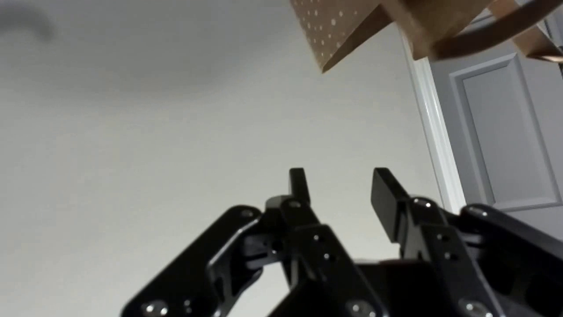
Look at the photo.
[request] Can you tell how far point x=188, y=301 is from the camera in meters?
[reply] 0.081 meters
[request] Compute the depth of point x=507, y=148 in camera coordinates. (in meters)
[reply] 1.261 meters
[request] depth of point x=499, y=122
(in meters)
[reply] 1.286 meters
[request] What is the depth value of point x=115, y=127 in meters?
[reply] 0.525 meters
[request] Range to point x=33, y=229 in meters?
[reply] 0.460 meters
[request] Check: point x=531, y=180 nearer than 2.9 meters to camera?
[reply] yes
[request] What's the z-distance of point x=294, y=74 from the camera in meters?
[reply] 0.655 meters
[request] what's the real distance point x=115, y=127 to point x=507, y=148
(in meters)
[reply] 1.363 meters
